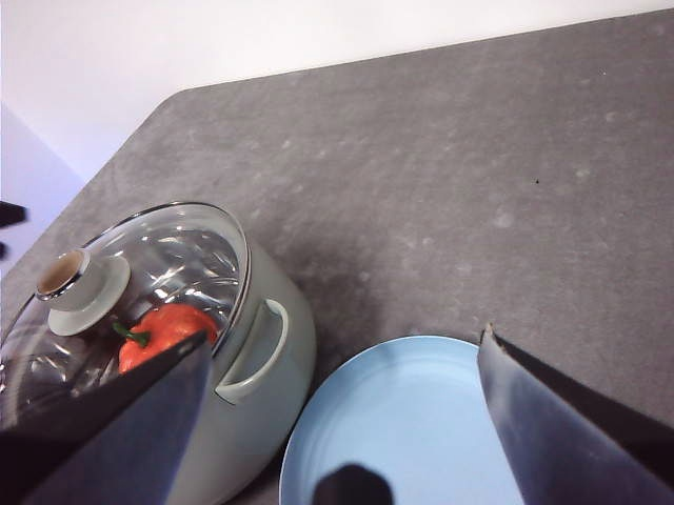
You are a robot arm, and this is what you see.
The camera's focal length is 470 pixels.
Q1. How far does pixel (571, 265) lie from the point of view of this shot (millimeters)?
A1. 397 mm

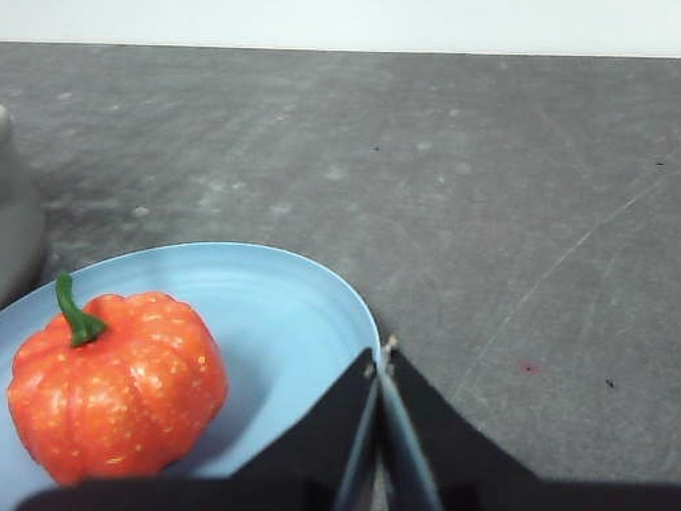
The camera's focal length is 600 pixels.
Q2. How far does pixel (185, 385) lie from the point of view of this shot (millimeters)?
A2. 234 mm

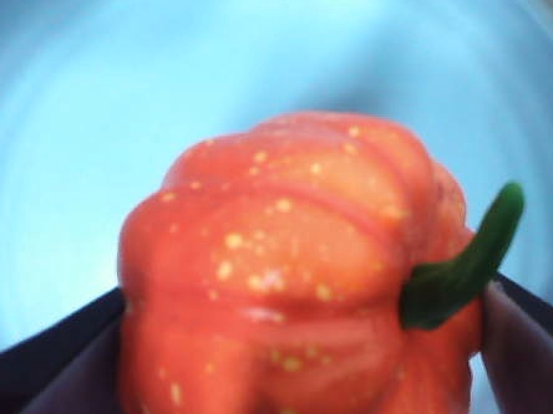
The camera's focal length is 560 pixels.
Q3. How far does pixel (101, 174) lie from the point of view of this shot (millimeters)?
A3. 173 mm

